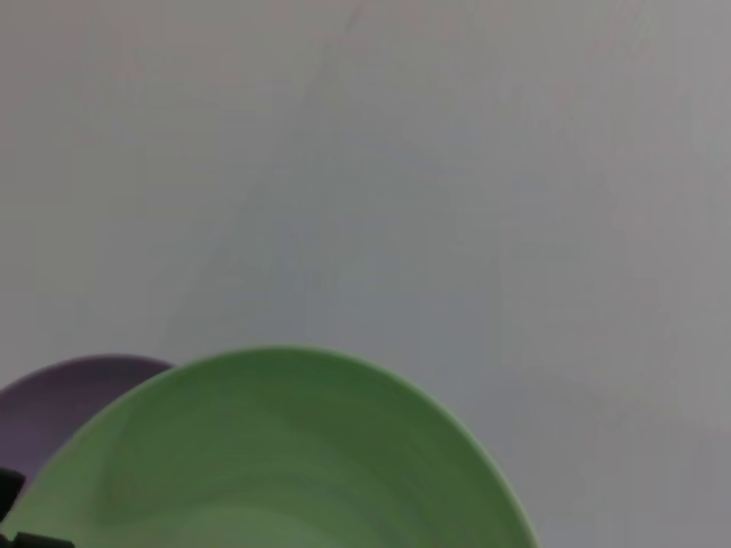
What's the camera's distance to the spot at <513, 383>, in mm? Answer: 537 millimeters.
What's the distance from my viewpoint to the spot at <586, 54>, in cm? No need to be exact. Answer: 61 centimeters.
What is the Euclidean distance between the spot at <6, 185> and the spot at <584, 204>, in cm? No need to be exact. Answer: 51 centimeters.
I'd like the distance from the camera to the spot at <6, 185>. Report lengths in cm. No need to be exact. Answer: 63 centimeters.
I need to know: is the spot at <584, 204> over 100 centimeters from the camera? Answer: No.
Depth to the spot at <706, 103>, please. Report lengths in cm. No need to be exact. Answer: 58 centimeters.
